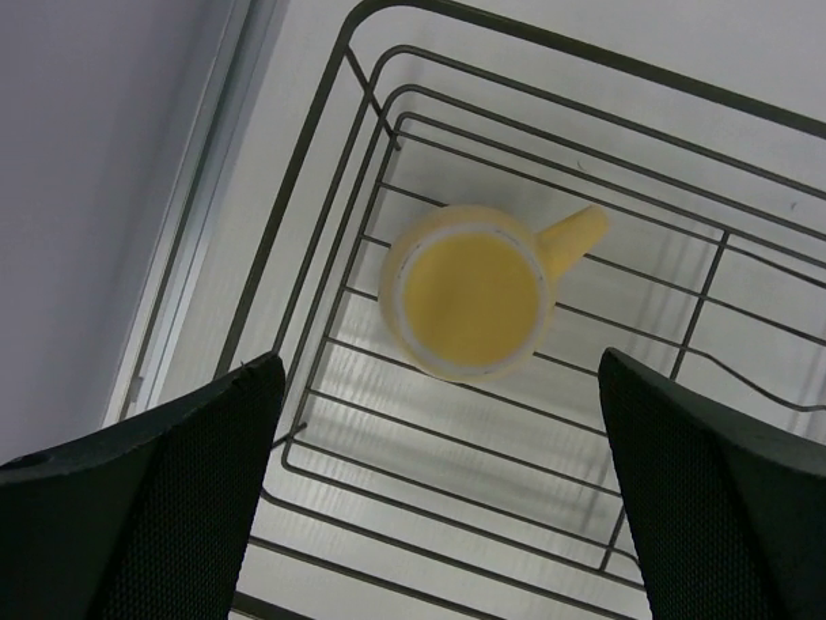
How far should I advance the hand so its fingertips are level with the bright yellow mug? About 1.8in.
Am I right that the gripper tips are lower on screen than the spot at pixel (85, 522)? No.
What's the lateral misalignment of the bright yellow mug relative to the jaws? 0.4in right.
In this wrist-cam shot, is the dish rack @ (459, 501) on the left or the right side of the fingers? Right.
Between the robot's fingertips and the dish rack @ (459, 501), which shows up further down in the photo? The dish rack @ (459, 501).
